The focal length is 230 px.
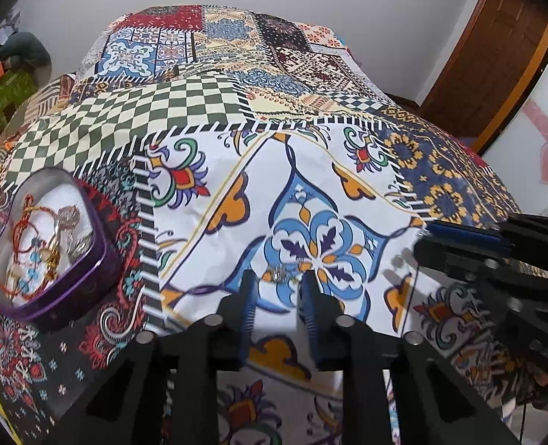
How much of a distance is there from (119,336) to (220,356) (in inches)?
2.75

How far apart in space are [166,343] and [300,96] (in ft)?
0.76

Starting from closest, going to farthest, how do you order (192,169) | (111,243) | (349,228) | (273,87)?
(111,243) < (192,169) < (349,228) < (273,87)

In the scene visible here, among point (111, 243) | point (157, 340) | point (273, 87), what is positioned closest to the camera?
point (157, 340)

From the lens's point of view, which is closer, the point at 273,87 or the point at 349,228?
the point at 349,228

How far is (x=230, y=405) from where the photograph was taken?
0.280 ft

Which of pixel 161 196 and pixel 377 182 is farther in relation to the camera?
pixel 377 182

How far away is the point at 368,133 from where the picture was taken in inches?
7.42

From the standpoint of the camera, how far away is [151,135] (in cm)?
13.3

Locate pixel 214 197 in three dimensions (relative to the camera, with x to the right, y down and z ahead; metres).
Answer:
(-0.036, -0.015, 0.134)

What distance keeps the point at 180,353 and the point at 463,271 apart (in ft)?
0.42

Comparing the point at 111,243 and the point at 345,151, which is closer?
the point at 111,243

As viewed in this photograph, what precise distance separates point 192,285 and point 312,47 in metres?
0.66

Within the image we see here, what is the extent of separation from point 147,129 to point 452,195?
250 millimetres

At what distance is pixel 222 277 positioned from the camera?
12.2cm

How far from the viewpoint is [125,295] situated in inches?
3.97

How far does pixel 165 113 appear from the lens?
14.5 cm

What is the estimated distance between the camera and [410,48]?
119.4cm

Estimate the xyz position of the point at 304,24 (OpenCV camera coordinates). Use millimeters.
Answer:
(92, -637, 529)

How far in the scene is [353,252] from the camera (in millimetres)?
147

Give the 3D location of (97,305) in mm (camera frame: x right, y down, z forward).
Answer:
(-99, 46, 93)

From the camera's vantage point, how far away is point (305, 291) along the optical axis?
0.10 metres

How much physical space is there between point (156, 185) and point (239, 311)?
0.10 metres
